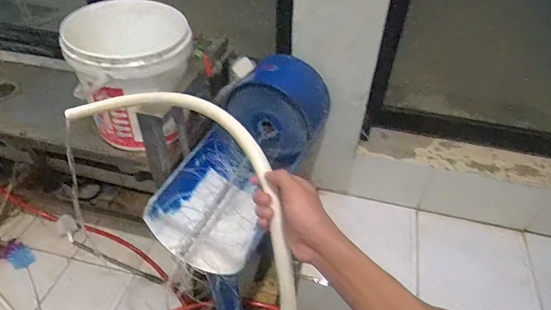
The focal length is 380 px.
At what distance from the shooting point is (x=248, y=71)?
115.6cm

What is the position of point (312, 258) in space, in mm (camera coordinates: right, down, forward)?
(40, 110, 411)

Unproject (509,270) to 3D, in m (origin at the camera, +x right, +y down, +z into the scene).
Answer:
(0.825, 0.409, 1.358)

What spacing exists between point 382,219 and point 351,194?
6.18 inches

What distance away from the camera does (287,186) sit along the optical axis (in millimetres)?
419

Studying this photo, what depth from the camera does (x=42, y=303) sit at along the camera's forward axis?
59.38 inches

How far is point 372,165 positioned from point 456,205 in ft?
1.213

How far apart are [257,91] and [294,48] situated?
0.221 m

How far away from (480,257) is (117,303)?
1400 millimetres

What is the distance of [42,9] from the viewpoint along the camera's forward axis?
1.484m

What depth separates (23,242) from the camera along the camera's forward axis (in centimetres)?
170.4

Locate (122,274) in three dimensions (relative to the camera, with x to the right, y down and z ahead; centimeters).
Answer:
(-63.7, 50.0, 160.8)

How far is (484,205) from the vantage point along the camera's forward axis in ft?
4.789

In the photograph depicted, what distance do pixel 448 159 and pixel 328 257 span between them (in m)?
1.169

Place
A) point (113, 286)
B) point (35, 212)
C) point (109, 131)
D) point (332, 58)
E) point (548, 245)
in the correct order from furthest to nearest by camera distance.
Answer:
point (35, 212) → point (113, 286) → point (548, 245) → point (332, 58) → point (109, 131)

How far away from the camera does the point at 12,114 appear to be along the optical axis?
1.272m

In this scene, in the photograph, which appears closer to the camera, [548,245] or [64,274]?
[548,245]

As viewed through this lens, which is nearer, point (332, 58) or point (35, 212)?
point (332, 58)

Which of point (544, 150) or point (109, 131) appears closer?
point (109, 131)

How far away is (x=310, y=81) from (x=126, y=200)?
1177 mm

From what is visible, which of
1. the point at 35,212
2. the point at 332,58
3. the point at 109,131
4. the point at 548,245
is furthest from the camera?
the point at 35,212

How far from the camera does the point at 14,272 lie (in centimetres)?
158.3

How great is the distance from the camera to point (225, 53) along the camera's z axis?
1.134 m
